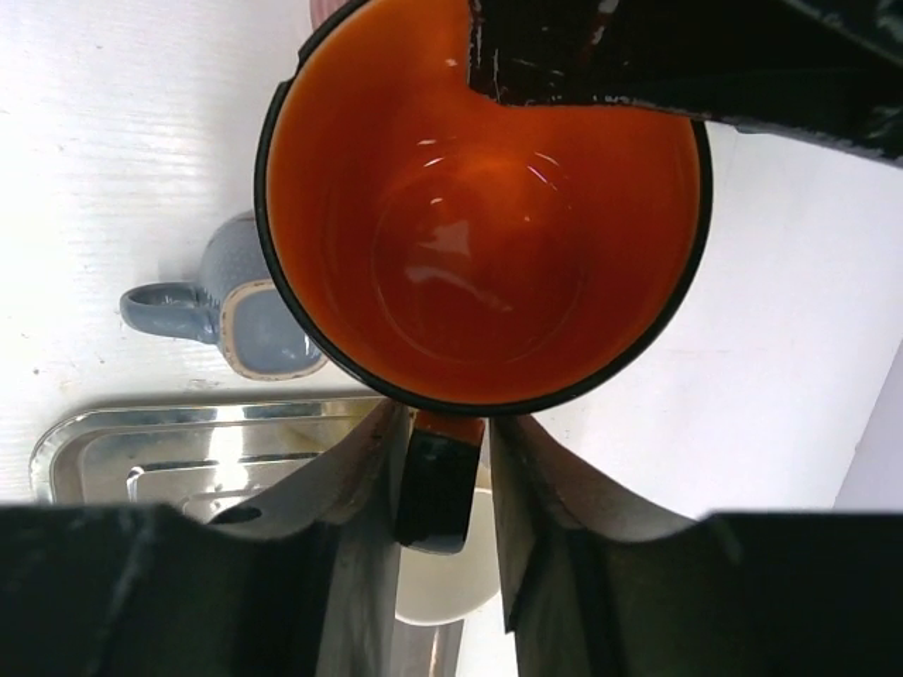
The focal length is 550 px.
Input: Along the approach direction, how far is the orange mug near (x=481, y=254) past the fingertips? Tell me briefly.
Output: About 35 mm, forward only.
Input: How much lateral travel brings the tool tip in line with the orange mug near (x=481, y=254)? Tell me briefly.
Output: It's 9 mm to the right.
